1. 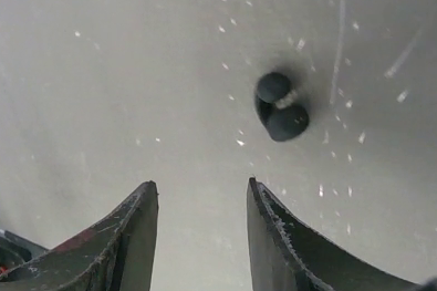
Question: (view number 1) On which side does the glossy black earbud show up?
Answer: Right

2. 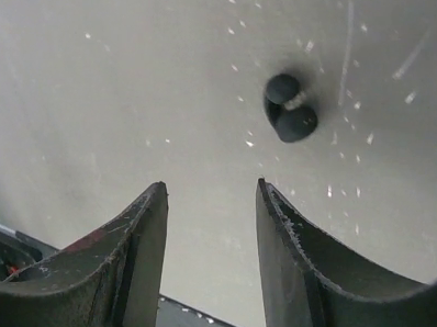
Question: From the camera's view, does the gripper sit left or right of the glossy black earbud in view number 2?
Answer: Left

